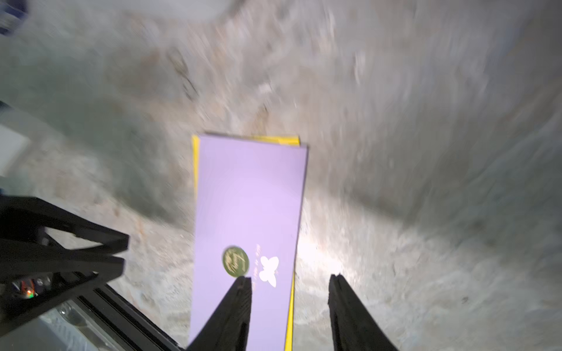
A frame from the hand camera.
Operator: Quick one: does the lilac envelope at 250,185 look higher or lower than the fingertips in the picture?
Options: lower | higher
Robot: higher
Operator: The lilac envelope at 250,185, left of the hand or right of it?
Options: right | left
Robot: left
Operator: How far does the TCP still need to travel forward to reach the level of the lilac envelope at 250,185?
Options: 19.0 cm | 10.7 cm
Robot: 10.7 cm
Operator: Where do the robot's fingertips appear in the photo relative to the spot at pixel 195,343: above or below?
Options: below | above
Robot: above
